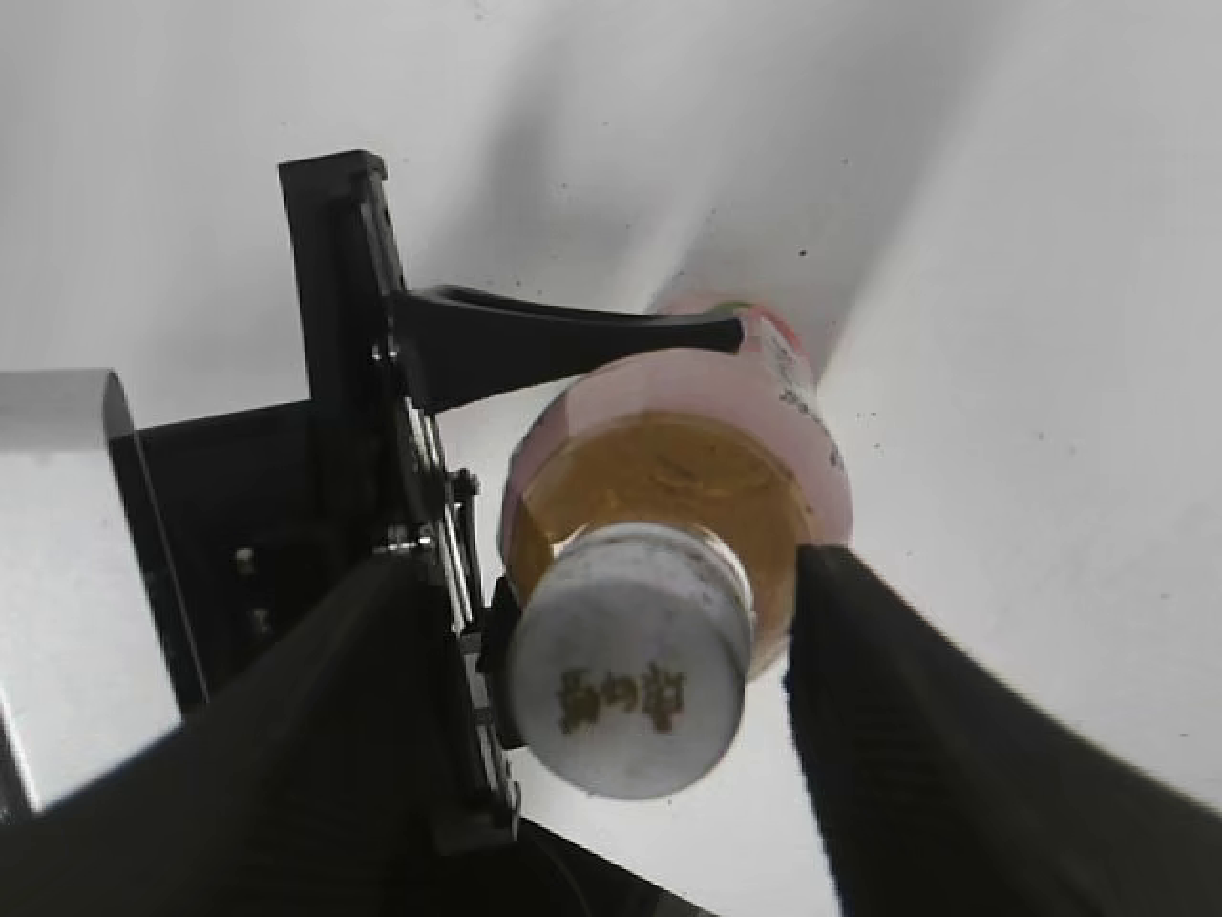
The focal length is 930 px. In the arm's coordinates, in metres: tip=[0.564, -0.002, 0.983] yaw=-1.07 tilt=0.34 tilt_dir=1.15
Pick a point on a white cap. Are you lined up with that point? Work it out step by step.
White cap: at (631, 650)
Spot straight below the gripper: (606, 620)
Gap right in the picture ≈ 0.006 m
Gap up in the picture ≈ 0.003 m
Picture right, in the arm's axes = (cos(yaw), sin(yaw)) = (cos(-1.07), sin(-1.07)) = (0.480, -0.877)
Picture up, in the arm's axes = (-sin(yaw), cos(yaw)) = (0.877, 0.480)
Move = gap right × picture right + gap up × picture up = 0.006 × (0.480, -0.877) + 0.003 × (0.877, 0.480) = (0.006, -0.004) m
New position = tip + move = (0.564, -0.002) + (0.006, -0.004) = (0.570, -0.006) m
Length of the move = √(0.006² + (-0.004)²) = 0.007 m
Lined up (within 0.02 m)? 0.007 < 0.02, so yes
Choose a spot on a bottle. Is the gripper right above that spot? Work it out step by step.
Bottle: at (669, 488)
Spot straight below the gripper: (606, 620)
Gap right in the picture ≈ 0.006 m
Gap up in the picture ≈ 0.014 m
Picture right, in the arm's axes = (cos(yaw), sin(yaw)) = (cos(-1.07), sin(-1.07)) = (0.480, -0.877)
Picture up, in the arm's axes = (-sin(yaw), cos(yaw)) = (0.877, 0.480)
Move = gap right × picture right + gap up × picture up = 0.006 × (0.480, -0.877) + 0.014 × (0.877, 0.480) = (0.015, 0.001) m
New position = tip + move = (0.564, -0.002) + (0.015, 0.001) = (0.579, -0.001) m
Length of the move = √(0.015² + 0.001²) = 0.015 m
Lined up (within 0.02 m)? 0.015 < 0.02, so yes
